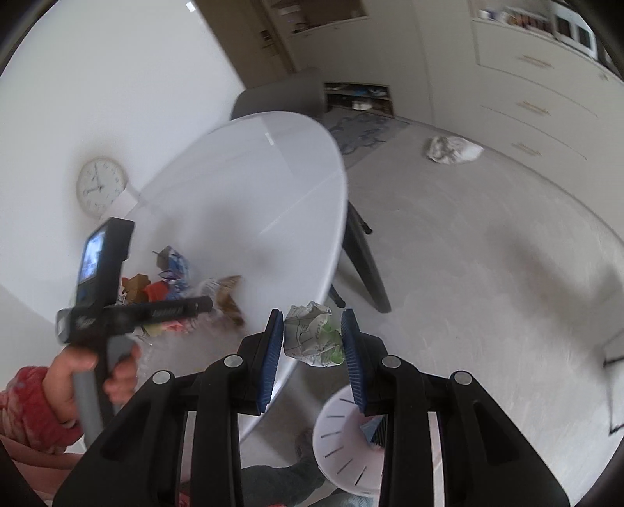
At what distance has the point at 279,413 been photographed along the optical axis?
87.1cm

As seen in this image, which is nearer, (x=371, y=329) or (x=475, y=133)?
(x=371, y=329)

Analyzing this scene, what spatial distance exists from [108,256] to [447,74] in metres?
1.79

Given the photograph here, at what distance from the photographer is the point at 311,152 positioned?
45.3cm

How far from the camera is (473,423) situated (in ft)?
0.15

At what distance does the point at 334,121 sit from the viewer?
2081mm

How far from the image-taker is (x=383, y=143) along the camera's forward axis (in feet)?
5.30

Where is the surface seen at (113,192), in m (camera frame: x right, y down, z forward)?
(-0.802, -0.258, 0.698)

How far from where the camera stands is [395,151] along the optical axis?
1.52m

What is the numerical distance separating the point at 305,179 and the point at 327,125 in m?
2.01

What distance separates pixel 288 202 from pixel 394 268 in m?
0.80

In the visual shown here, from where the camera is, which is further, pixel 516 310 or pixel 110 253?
pixel 516 310

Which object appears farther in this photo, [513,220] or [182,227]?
[513,220]

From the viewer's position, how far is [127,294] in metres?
0.33

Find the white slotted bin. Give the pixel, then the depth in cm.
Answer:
[343, 441], 42.6 cm

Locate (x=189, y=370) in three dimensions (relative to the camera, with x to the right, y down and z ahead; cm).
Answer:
(-17.0, 15.7, 27.6)

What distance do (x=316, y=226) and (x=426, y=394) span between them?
28.6 cm

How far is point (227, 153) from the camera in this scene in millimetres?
618
